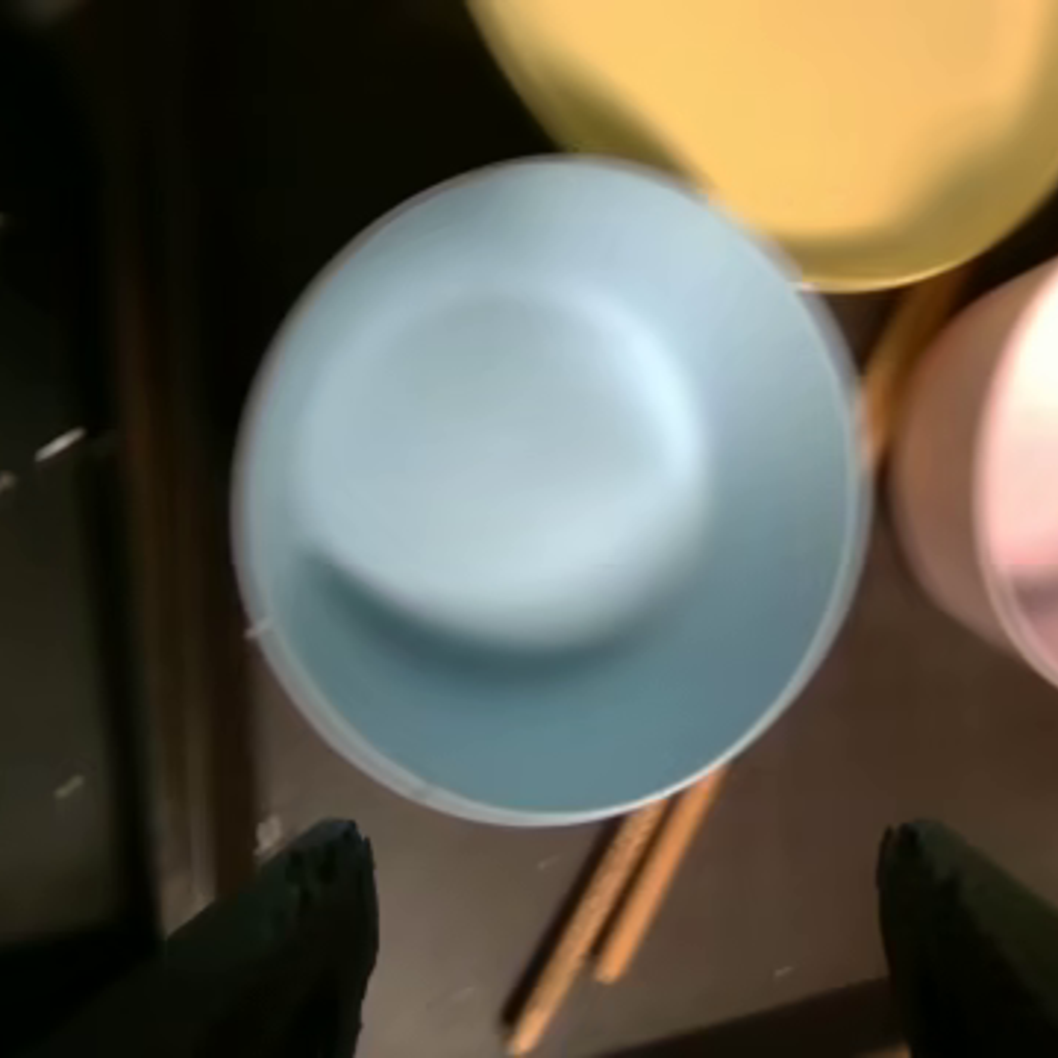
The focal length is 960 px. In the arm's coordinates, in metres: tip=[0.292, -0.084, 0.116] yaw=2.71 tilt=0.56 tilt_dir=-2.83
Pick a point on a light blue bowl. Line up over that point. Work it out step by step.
Light blue bowl: pixel (551, 486)
Spot straight below the gripper: (389, 648)
Error right in the picture ≈ 0.039 m
Error up in the picture ≈ 0.033 m
Picture right, in the arm's axes = (cos(yaw), sin(yaw)) = (cos(2.71), sin(2.71)) = (-0.908, 0.418)
Picture up, in the arm's axes = (-sin(yaw), cos(yaw)) = (-0.418, -0.908)
Move = error right × picture right + error up × picture up = 0.039 × (-0.908, 0.418) + 0.033 × (-0.418, -0.908) = (-0.049, -0.014) m
Goal = tip + move = (0.292, -0.084) + (-0.049, -0.014) = (0.243, -0.098) m
Length of the move = √((-0.049)² + (-0.014)²) = 0.051 m
Lined up to begin with (within 0.02 m)? 0.051 ≥ 0.02, so no
